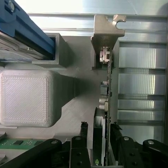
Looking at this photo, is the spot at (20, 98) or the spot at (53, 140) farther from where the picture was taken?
the spot at (53, 140)
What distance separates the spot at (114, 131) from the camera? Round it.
around 12 centimeters
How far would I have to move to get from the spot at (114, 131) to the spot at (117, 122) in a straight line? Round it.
around 9 centimeters
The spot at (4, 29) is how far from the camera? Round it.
around 8 centimeters
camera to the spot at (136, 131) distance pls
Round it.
around 21 centimeters
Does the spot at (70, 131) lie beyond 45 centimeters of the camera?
no
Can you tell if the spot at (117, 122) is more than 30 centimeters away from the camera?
no
